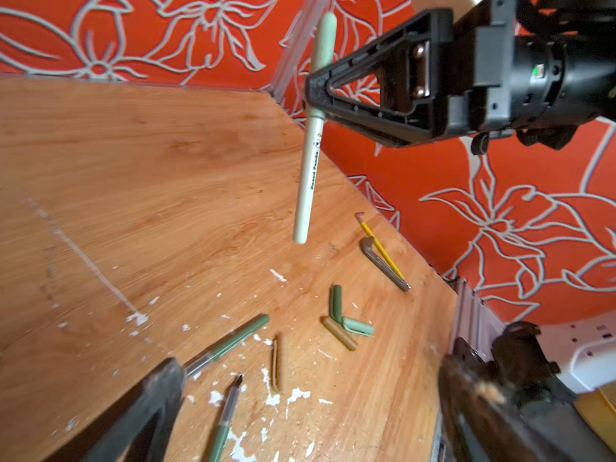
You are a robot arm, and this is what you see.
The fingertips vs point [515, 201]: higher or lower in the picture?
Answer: lower
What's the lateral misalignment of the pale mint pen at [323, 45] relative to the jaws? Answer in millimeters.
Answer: right: 14
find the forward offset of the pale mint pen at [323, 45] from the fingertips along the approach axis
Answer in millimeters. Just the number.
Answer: 133
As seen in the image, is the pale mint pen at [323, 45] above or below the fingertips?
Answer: above
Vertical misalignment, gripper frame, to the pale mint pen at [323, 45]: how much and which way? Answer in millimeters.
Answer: up: 107
